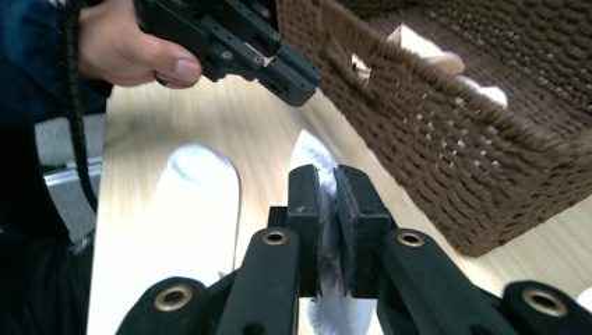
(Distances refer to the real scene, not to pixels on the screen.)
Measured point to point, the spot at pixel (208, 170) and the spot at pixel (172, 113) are 11.4cm apart.
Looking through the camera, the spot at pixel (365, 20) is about 49.1cm away.
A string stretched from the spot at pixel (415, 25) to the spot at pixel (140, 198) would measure 47.0cm.
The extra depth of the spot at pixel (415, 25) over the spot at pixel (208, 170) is 19.3cm.
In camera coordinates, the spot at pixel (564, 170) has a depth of 16.3cm.
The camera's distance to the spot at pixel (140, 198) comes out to 28.0cm.
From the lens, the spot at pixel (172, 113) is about 36.0cm away.
